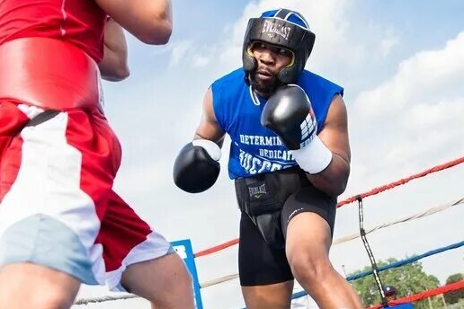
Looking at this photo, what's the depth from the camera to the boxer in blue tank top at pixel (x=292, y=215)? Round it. approximately 94 inches
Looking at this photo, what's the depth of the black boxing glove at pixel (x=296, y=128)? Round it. approximately 83 inches
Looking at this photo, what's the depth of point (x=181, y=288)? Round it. approximately 71 inches
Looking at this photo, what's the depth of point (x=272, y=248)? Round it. approximately 104 inches
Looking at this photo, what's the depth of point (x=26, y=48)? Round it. approximately 58 inches
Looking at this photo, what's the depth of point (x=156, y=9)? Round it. approximately 61 inches
